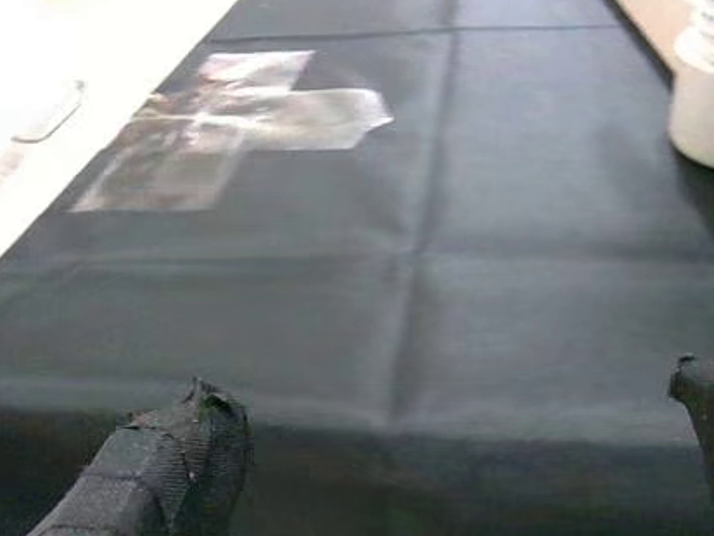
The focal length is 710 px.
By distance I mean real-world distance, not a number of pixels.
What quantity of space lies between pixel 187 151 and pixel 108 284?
0.098 metres

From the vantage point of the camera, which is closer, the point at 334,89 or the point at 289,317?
the point at 289,317

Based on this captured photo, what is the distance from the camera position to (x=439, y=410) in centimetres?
19.6

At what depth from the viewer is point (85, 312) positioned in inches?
10.10

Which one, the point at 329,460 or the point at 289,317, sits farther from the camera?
the point at 289,317

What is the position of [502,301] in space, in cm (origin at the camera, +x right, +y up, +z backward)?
(4.7, -1.1, -22.6)

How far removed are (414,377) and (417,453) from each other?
2.5 centimetres

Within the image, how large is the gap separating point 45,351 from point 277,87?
0.660 ft

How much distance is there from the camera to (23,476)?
0.225m

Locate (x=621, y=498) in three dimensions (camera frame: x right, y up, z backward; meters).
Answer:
(0.069, -0.060, -0.174)

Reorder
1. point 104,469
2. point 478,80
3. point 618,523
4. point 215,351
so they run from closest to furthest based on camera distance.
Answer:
point 104,469, point 618,523, point 215,351, point 478,80

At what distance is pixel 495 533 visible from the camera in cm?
18.5

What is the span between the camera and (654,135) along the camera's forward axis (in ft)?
0.952

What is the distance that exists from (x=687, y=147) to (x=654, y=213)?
41 mm

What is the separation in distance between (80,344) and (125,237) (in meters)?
0.062

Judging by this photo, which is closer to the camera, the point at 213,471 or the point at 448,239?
the point at 213,471

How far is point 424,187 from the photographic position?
11.34 inches

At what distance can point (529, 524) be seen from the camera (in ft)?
0.594

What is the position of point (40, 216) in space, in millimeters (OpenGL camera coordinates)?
(-133, 21, -316)

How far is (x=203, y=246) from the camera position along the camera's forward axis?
27.9cm

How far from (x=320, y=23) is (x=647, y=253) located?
293 mm

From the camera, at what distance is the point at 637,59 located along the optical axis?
1.163 feet

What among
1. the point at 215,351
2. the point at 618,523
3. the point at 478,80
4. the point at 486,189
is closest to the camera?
the point at 618,523
